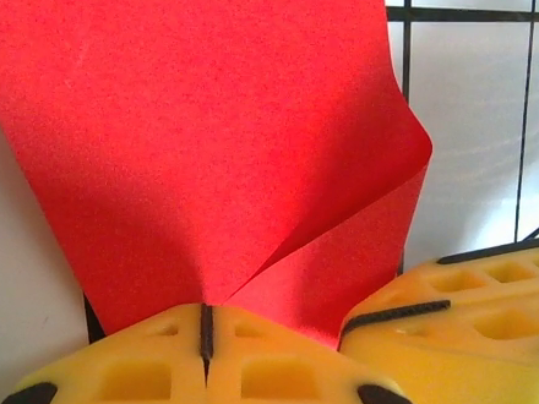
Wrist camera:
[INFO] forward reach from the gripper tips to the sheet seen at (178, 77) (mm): 14
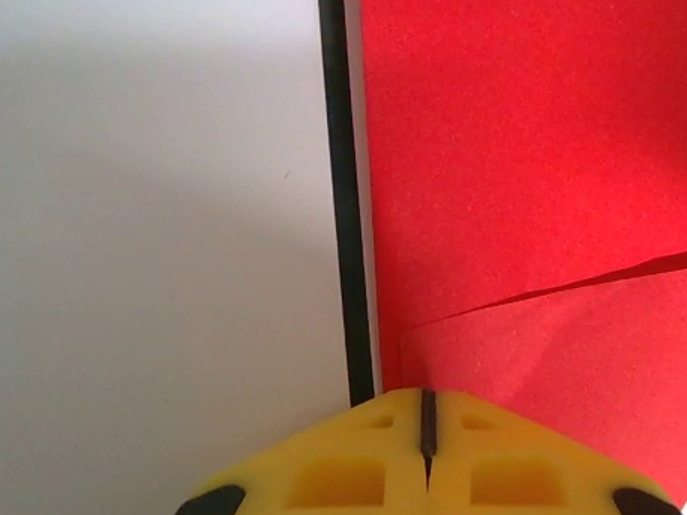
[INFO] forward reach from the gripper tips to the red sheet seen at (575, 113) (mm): 31
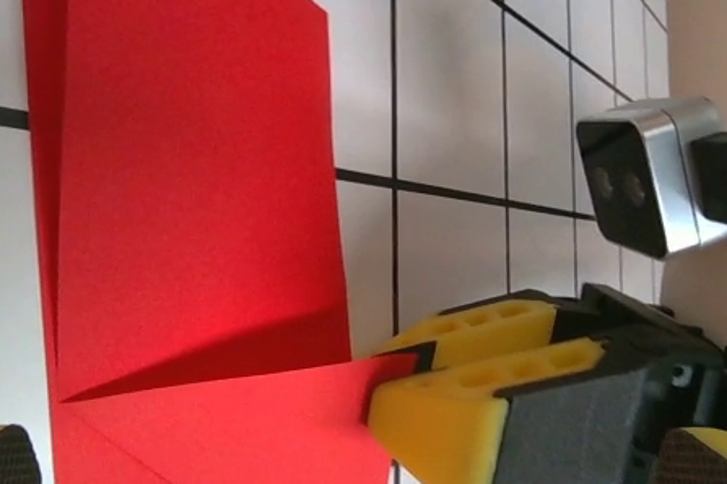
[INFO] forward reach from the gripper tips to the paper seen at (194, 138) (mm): 88
